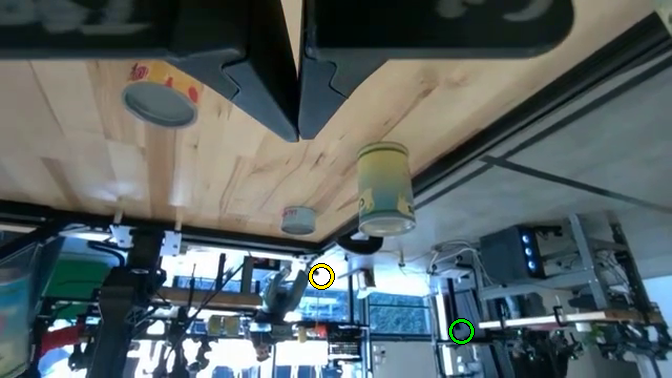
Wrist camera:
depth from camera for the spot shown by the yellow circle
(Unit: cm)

around 486 centimeters

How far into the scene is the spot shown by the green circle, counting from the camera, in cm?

around 397 centimeters

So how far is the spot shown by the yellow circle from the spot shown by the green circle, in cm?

around 193 centimeters

